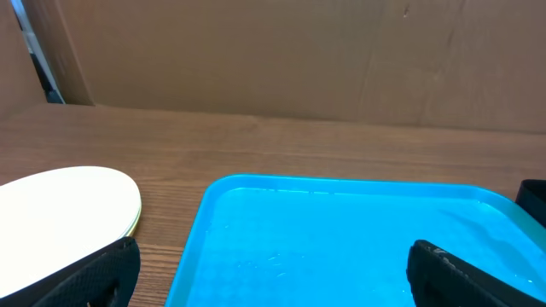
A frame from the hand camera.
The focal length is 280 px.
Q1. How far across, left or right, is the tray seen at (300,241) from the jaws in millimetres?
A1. 29 right

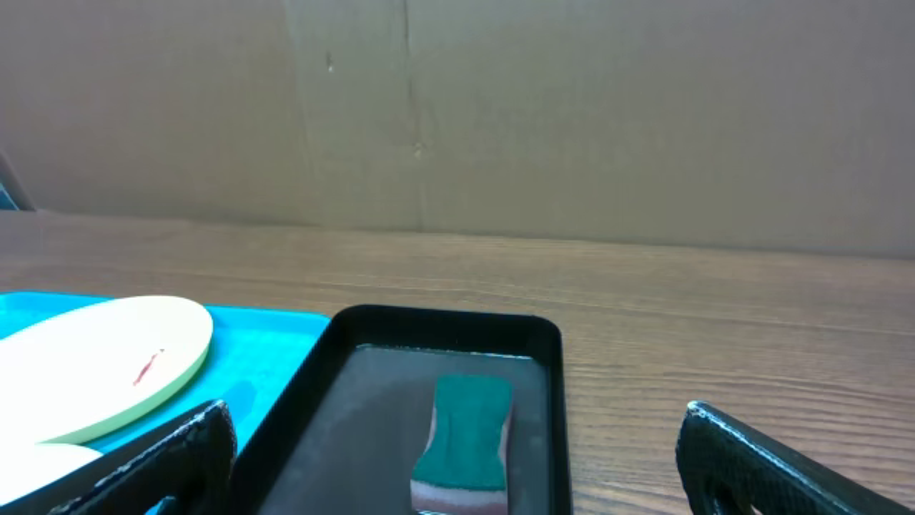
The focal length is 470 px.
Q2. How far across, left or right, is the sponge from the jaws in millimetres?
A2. 3 right

